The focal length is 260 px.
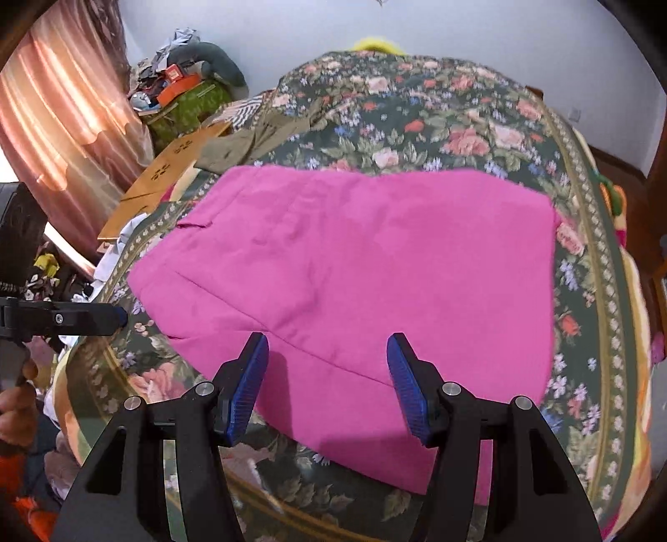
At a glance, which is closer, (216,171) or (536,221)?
(536,221)

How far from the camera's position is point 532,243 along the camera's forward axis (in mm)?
151

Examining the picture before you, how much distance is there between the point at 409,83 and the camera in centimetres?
43.4

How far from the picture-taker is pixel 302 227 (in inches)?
8.22

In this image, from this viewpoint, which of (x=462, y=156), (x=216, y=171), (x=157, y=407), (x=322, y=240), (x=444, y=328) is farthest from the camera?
(x=216, y=171)

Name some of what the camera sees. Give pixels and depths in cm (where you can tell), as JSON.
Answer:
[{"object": "wooden board", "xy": [167, 175], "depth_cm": 61.5}, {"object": "pink curtain", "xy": [63, 125]}]

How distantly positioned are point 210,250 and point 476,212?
0.704 ft

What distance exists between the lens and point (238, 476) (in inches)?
3.55

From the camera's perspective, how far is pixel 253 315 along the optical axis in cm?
15.3

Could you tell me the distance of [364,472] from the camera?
0.308 feet

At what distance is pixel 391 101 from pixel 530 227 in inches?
11.30

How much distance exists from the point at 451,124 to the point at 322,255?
0.865 ft

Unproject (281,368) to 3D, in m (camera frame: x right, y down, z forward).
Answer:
(-0.024, 0.050, 0.133)

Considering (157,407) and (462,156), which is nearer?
(157,407)

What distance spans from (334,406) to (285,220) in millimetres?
151

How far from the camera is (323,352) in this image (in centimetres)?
14.4

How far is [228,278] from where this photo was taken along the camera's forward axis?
6.73 inches

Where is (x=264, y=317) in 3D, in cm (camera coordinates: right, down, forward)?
(-3.8, 2.5, 15.2)
